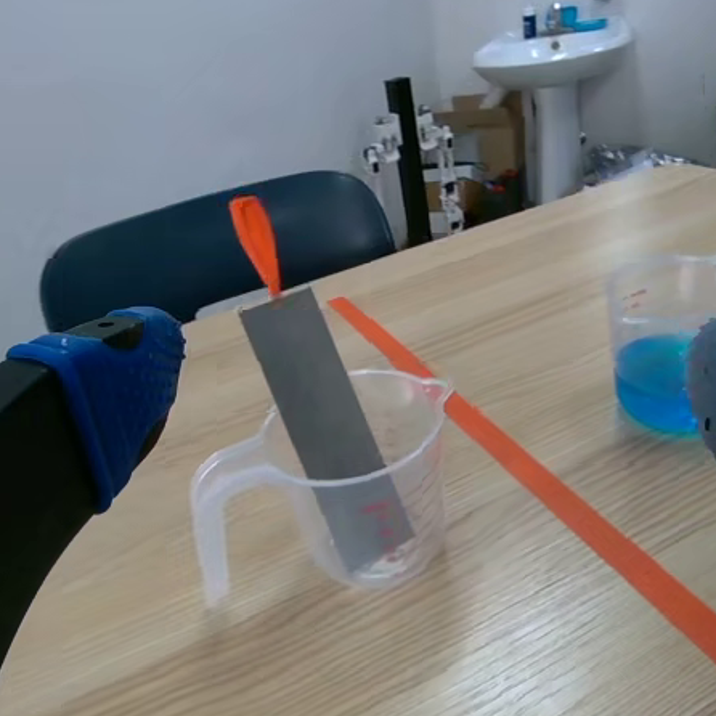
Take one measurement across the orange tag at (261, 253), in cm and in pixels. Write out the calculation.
True size ~ 5.6 cm
Edge pixels: (243, 197), (276, 296)
Apparent size = sqrt((276 - 243)**2 + (296 - 197)**2) = 104 px
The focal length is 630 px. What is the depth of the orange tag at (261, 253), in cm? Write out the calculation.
Depth = focal length * true size / apparent size = 630 * 5.6 / 104 = 33.9 cm
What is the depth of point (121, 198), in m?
1.25
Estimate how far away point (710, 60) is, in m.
2.25
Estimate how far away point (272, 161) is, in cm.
165.9
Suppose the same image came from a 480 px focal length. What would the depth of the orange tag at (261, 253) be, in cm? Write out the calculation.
Depth = focal length * true size / apparent size = 480 * 5.6 / 104 = 25.8 cm
